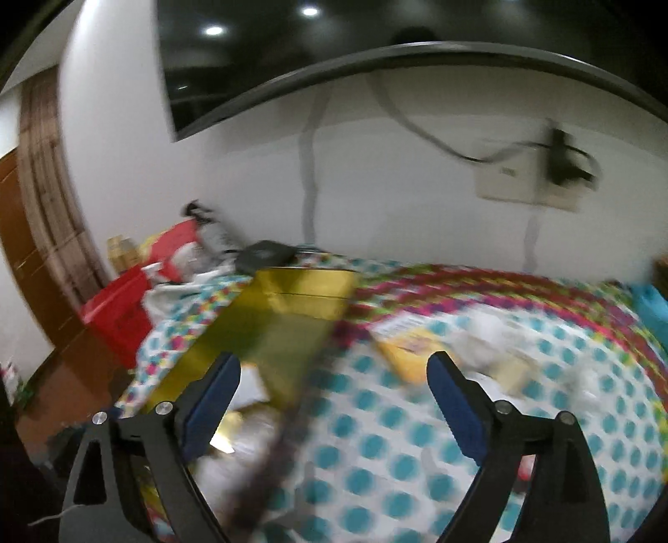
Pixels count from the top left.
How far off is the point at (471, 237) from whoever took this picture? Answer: roughly 0.353 m
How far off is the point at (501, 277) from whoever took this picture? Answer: roughly 0.336 m
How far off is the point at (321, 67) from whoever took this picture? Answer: roughly 0.216 m
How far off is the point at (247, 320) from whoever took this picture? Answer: roughly 0.355 m
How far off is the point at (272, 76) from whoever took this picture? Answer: roughly 0.241 m
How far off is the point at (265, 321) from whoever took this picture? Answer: roughly 0.356 m
